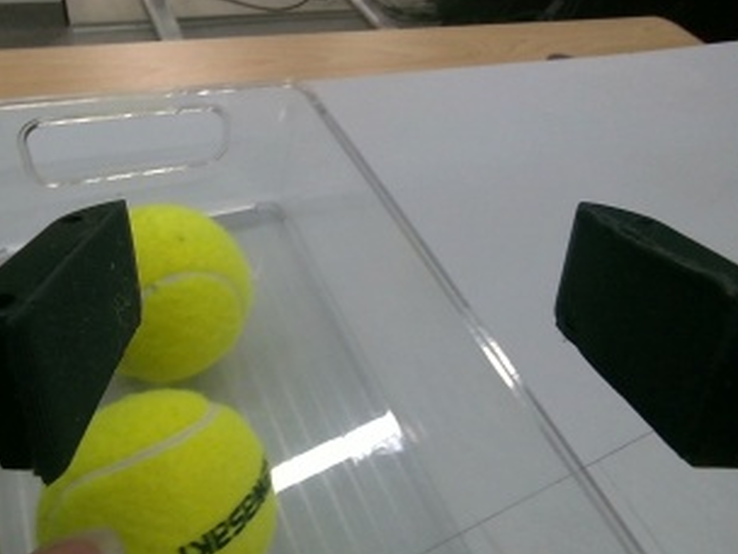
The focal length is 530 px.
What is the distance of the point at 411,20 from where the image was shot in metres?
2.025

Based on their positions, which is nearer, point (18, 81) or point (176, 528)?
point (176, 528)

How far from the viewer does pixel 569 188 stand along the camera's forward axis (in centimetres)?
37.4

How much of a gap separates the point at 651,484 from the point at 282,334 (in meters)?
0.176

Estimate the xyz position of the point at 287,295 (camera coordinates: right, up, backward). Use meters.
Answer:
(-0.039, -0.009, -0.250)

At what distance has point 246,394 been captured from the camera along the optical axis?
8.39 inches

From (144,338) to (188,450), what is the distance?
0.184 ft

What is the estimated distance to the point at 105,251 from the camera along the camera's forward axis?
0.084 meters

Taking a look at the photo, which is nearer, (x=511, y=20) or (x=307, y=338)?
(x=307, y=338)

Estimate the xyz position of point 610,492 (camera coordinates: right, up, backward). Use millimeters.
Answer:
(103, -92, -237)

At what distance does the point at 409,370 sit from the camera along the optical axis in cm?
23.4

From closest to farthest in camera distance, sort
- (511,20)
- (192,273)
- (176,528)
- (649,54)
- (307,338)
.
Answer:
(176,528) → (192,273) → (307,338) → (649,54) → (511,20)

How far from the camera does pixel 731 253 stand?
374 millimetres

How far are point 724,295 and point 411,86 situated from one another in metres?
0.369

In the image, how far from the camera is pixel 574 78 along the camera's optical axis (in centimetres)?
48.4

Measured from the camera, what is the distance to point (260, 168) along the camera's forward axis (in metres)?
0.278

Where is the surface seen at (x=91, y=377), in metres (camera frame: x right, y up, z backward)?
(-0.043, -0.016, -0.078)

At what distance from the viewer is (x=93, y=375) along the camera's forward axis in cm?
7.9

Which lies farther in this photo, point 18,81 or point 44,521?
point 18,81

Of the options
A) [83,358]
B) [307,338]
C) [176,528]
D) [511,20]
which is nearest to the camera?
[83,358]

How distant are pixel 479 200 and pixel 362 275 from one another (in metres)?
0.128

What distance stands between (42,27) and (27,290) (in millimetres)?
1823

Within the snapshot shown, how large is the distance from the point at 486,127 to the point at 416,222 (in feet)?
0.429
